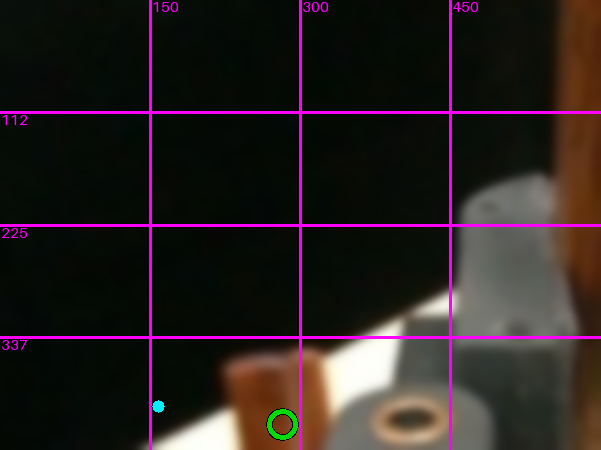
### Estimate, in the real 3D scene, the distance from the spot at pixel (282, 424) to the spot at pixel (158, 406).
1.14 m

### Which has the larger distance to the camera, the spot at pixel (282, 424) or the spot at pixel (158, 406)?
the spot at pixel (158, 406)

